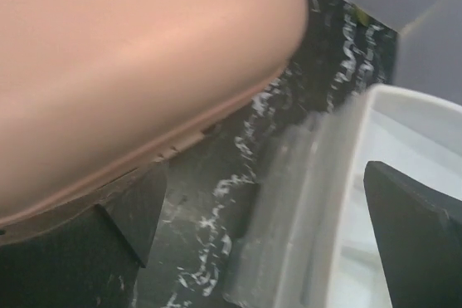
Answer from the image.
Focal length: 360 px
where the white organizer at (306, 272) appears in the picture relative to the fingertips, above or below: below
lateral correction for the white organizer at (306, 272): right
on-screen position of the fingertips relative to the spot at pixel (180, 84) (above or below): below
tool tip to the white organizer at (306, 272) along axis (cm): 2.7
